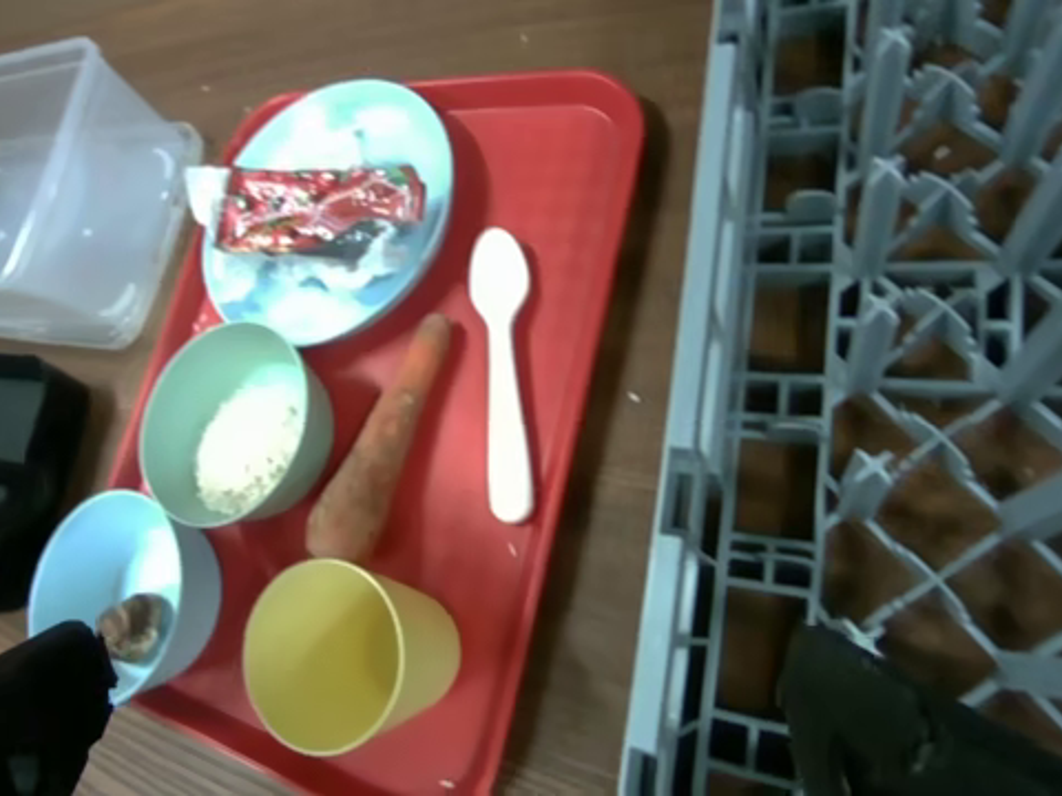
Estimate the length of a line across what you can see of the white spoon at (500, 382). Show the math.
True size ~ 15.9 cm
Edge pixels: (497, 228), (503, 520)
Size in the image = sqrt((503 - 497)**2 + (520 - 228)**2) = 292 px
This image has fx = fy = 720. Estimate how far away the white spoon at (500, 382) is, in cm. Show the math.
Distance from the camera = focal length * true size / size in the image = 720 * 15.9 / 292 = 39.2 cm
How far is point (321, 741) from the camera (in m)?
0.286
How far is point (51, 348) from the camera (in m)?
0.562
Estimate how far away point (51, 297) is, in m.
0.465
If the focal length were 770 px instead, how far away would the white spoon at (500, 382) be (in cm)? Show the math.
Distance from the camera = focal length * true size / size in the image = 770 * 15.9 / 292 = 41.9 cm
